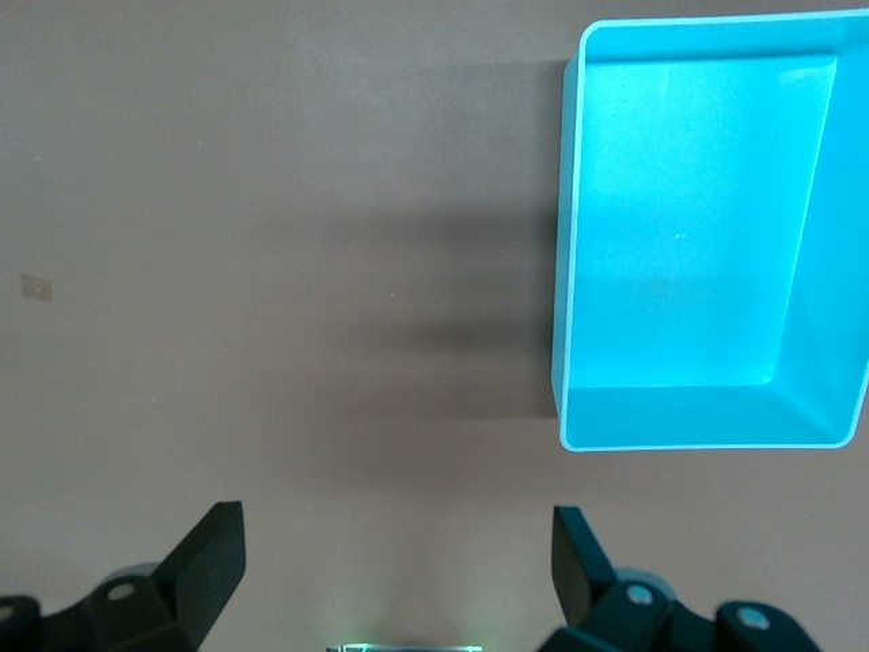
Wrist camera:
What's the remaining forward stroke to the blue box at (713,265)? Around 0.329 m forward.
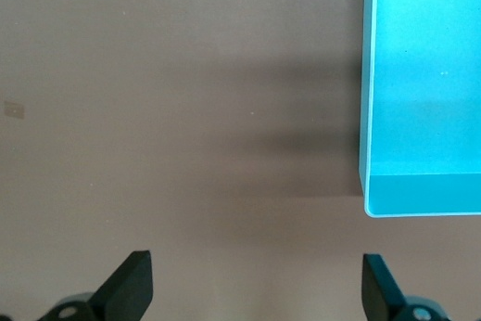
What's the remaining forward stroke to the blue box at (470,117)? Around 0.345 m forward.
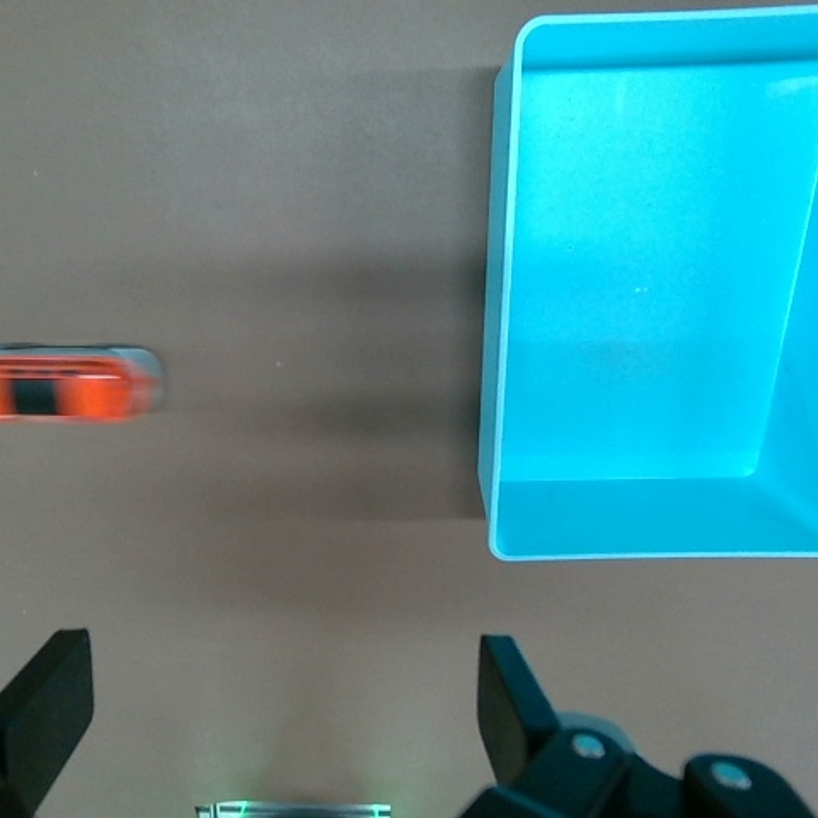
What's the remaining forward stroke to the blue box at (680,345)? Around 0.330 m forward.
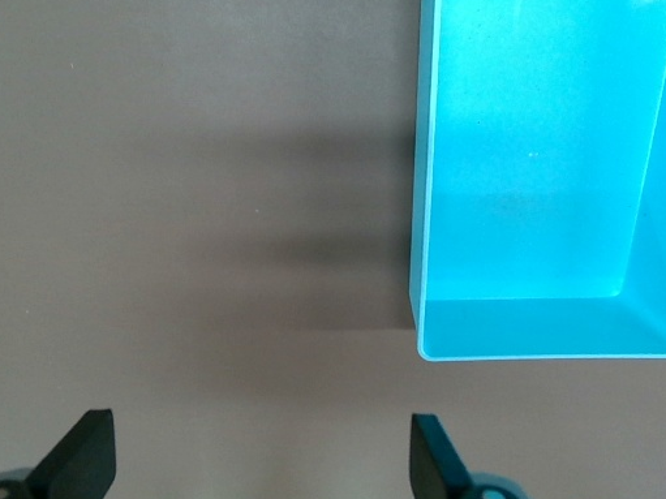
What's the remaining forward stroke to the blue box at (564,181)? Around 0.328 m forward.
